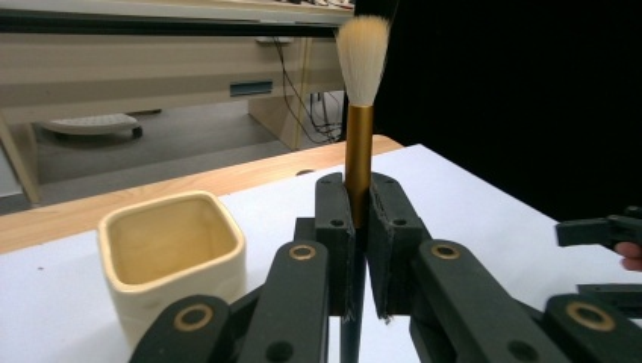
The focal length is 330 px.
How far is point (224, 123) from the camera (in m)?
1.999
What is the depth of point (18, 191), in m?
1.164
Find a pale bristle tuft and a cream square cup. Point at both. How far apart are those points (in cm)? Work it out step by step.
Pale bristle tuft: pixel (362, 37), depth ≈ 8.5 cm
Cream square cup: pixel (170, 238), depth ≈ 26.4 cm
Gap in the image plane ≈ 15.6 cm
Depth gap = 26.4 − 8.5 = 17.9 cm
Straight-line distance = √(gap in the image plane² + depth gap²) = √(15.6² + 17.9²) = 23.7 cm
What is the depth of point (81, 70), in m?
1.116
